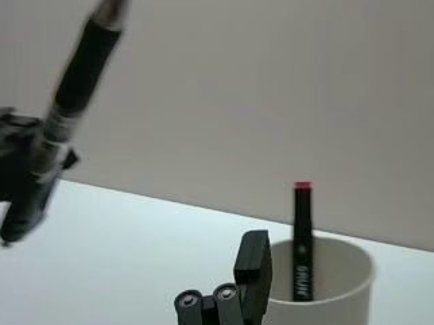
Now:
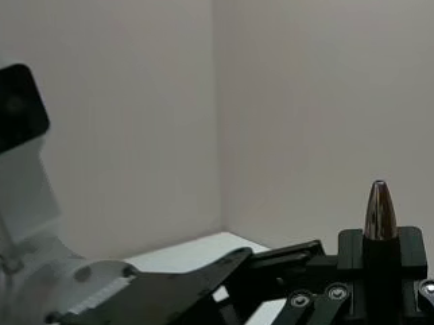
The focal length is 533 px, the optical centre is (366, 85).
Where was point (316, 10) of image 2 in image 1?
out of view
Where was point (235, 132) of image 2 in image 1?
[1, 53]
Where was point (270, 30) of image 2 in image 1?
out of view
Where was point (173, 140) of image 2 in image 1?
out of view
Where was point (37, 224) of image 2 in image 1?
out of view
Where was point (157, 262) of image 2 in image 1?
out of view
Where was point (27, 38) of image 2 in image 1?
out of view
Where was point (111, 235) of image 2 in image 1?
out of view
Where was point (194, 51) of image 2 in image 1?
out of view
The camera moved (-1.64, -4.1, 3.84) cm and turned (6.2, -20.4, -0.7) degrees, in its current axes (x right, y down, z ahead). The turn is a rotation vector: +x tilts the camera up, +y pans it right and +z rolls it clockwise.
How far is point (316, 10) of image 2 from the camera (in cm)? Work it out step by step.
Match in image 1: out of view, so can't triangulate
Estimated depth ≈ 78.0 cm
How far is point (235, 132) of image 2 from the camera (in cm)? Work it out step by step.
Match in image 1: (1, 53)
Lens distortion: too large to triangulate
Estimated depth ≈ 95.6 cm
